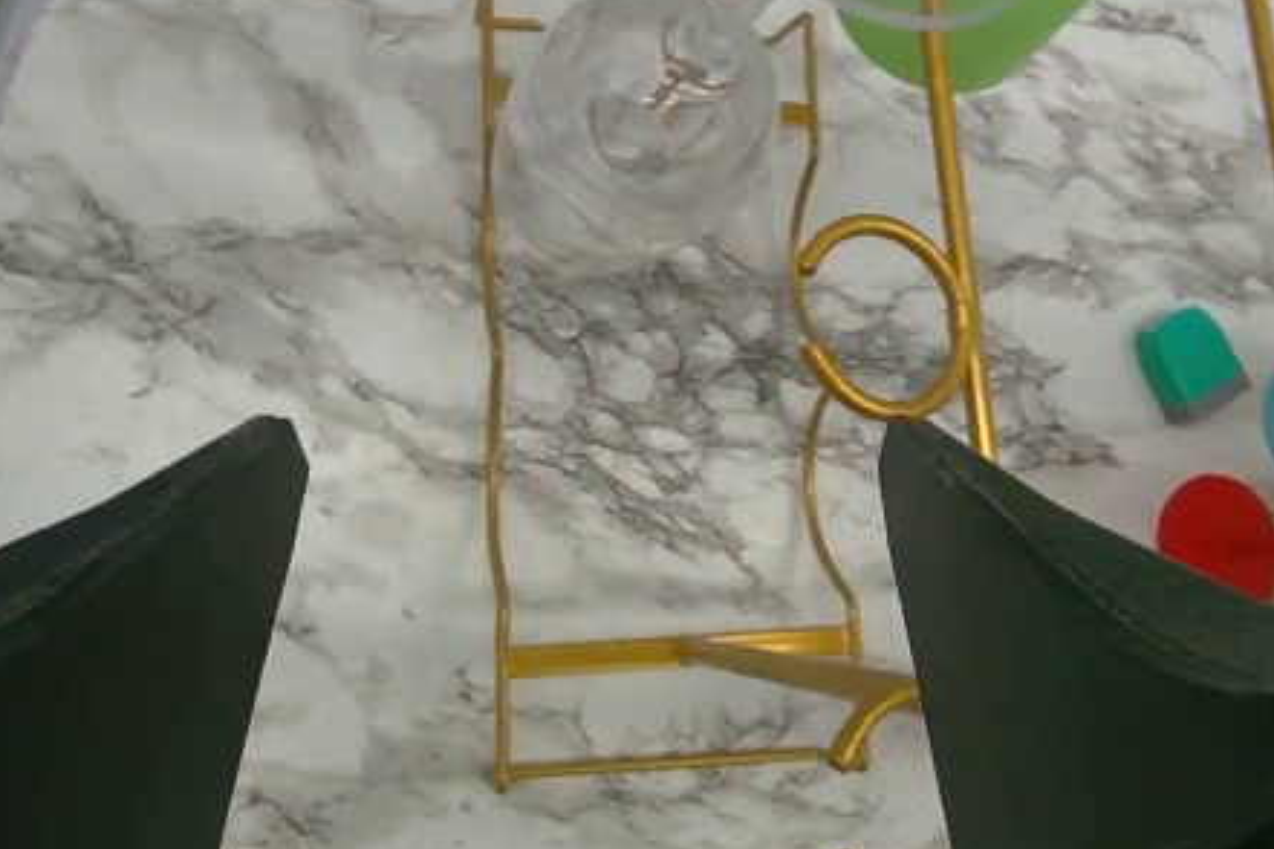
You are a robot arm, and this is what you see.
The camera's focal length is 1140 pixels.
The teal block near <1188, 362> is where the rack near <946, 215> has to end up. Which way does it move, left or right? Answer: right
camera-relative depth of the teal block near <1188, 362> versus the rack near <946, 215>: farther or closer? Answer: farther
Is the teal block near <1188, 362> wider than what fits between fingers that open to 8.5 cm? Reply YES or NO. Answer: NO
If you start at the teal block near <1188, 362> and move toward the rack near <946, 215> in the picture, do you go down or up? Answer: up
